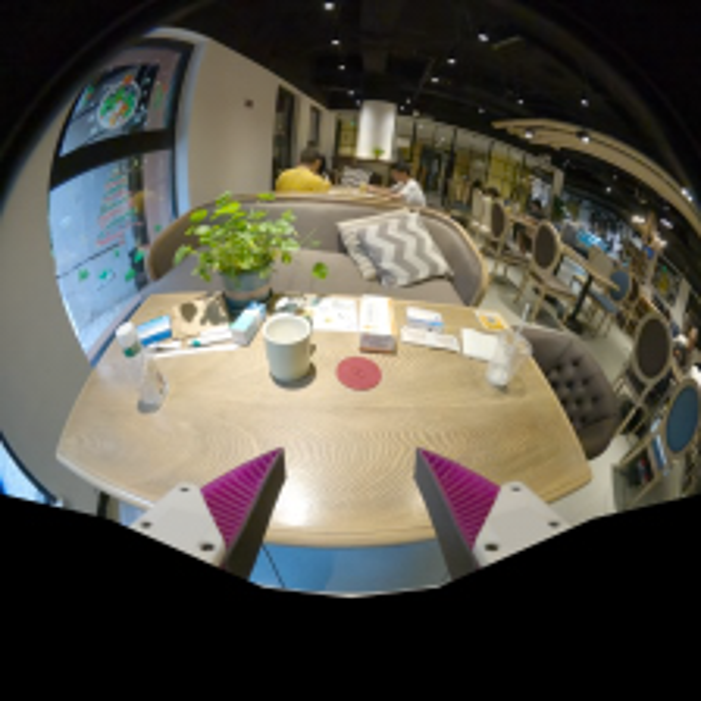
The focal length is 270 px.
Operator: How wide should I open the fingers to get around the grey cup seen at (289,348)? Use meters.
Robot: 0.075
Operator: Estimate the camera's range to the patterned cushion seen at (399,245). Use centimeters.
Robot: 130.6
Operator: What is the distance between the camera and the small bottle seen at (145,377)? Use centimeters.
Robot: 37.4
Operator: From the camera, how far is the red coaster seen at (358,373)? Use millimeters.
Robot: 537
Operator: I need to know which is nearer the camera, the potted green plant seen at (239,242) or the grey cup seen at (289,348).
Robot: grey cup
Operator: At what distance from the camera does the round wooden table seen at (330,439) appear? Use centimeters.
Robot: 41.7
